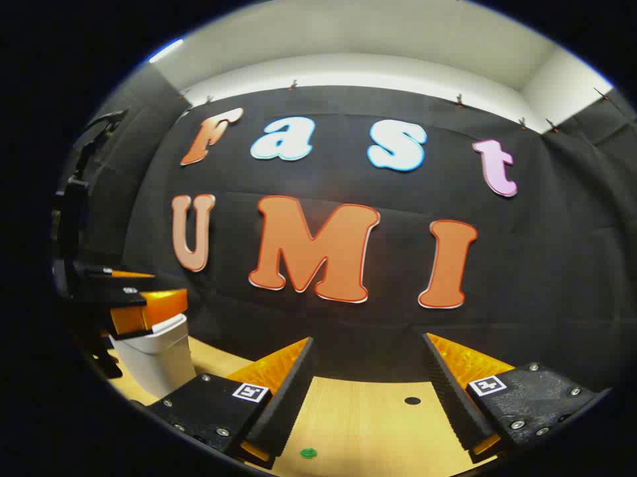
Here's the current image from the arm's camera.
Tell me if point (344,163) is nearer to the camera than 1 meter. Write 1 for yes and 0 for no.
1

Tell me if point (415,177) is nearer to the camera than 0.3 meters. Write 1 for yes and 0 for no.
0

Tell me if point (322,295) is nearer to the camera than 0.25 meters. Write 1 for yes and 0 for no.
0

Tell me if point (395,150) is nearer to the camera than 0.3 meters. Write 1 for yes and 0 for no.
0

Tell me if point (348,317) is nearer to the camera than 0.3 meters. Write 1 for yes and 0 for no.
0

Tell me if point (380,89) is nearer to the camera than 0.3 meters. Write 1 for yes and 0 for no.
0

